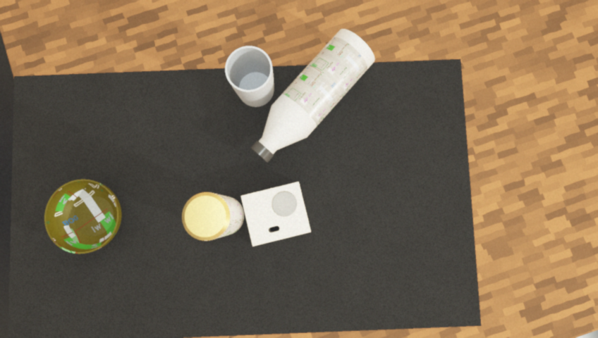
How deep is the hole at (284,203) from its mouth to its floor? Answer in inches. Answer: roughly 1 in
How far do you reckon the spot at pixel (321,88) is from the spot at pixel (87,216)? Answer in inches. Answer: roughly 14 in
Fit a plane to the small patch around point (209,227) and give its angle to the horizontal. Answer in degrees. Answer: roughly 0°
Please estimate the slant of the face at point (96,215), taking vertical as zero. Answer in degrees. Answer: roughly 90°
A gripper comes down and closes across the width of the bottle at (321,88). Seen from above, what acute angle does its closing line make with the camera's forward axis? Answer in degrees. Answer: roughly 49°
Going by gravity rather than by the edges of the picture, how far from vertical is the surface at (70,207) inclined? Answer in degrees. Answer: roughly 49°
